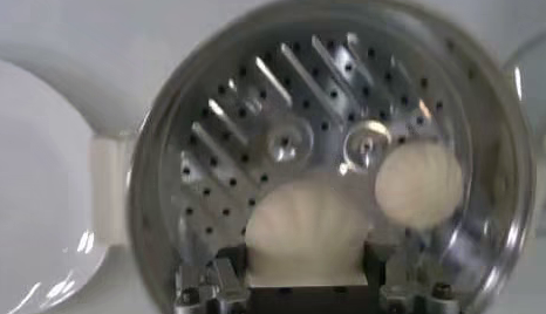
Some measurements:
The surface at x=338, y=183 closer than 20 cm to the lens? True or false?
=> false
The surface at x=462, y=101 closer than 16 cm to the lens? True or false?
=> false
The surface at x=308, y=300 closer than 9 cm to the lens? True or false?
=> false
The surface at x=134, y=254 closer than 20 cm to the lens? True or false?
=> false
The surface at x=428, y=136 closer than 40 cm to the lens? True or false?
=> true
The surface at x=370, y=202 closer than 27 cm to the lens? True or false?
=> false
